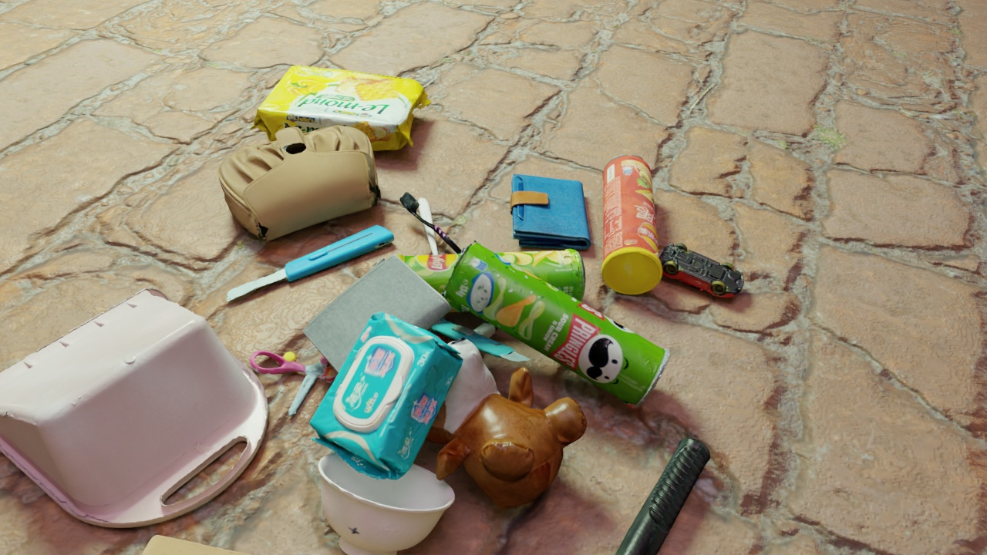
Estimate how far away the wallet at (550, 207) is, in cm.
95.9
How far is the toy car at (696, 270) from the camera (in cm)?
87.8
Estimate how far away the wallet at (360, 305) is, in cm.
74.1
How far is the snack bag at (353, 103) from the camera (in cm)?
109.7
